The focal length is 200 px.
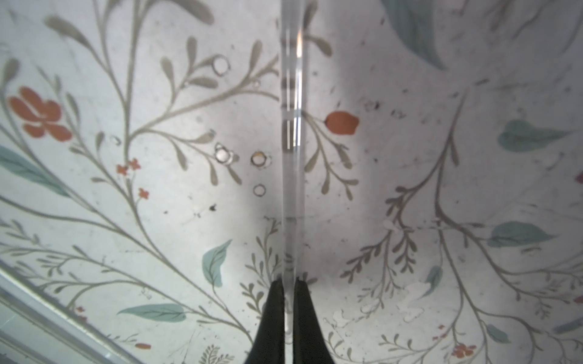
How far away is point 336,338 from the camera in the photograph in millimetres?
119

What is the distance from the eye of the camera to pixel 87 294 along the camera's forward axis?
98 millimetres

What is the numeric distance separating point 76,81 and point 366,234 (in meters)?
0.112

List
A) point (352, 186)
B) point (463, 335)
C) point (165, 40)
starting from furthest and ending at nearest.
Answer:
point (463, 335), point (352, 186), point (165, 40)

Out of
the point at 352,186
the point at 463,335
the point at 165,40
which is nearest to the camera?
the point at 165,40

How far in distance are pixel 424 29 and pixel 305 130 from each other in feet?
0.141

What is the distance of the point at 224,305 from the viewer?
10.4cm

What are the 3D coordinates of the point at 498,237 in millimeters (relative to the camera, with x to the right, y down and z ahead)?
(94, 25, 91)

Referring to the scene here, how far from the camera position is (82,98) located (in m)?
0.063

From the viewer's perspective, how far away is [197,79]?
0.062 metres

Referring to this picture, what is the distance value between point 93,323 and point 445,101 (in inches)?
7.34

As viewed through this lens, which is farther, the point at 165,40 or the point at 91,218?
the point at 91,218

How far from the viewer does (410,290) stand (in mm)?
104

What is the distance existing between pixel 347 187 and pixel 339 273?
44 millimetres

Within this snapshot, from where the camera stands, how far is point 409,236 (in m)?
0.089

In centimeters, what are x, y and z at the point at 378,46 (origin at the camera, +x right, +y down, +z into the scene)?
(2.6, -3.6, 5.9)

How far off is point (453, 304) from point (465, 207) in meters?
0.061

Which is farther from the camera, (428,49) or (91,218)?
(91,218)

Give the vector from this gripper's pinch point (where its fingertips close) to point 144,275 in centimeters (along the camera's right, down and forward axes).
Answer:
(-6.6, -0.8, 0.0)

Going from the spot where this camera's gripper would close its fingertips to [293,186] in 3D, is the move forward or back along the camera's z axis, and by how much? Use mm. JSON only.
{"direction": "back", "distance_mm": 17}

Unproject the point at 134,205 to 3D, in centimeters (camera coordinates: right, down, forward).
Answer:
(-6.0, 1.0, 7.9)

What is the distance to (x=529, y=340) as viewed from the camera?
0.414 ft

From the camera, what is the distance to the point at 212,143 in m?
0.070

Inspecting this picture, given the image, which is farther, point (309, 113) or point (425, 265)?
point (425, 265)

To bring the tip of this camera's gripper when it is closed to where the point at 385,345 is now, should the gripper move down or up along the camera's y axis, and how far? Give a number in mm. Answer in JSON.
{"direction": "down", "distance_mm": 46}

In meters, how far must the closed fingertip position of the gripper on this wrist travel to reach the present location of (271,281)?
0.009

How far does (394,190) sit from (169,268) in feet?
0.336
